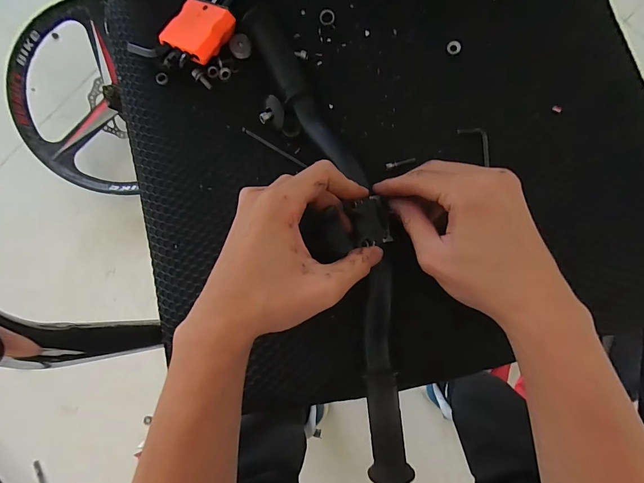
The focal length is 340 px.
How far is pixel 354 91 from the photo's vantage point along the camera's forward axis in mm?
313

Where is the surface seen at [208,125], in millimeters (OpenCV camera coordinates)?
(-106, -108, 317)

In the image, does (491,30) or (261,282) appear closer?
(261,282)

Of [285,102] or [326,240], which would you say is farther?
[285,102]

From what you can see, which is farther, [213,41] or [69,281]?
[69,281]

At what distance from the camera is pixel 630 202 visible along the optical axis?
0.279 m

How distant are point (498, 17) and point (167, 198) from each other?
13.41 inches

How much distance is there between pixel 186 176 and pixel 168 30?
0.128 meters

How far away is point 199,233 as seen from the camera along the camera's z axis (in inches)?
12.14

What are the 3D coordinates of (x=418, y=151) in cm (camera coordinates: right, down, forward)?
(8.5, -8.0, 29.9)

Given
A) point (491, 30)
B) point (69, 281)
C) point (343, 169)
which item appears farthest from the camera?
point (69, 281)

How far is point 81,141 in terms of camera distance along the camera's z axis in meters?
0.736

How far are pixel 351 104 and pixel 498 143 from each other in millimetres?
132

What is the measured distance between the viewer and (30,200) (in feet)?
2.601

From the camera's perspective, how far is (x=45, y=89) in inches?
33.16

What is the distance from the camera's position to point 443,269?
0.219 metres

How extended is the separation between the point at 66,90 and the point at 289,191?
100.6 centimetres

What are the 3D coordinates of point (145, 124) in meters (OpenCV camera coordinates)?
(-0.168, -0.112, 0.323)

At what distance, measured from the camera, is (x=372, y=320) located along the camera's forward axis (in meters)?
0.273

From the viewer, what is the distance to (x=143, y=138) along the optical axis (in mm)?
324

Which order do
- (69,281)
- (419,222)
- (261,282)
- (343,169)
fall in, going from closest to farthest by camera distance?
(261,282), (419,222), (343,169), (69,281)

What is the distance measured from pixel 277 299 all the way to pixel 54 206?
86.6 cm

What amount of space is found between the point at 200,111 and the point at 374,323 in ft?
0.813
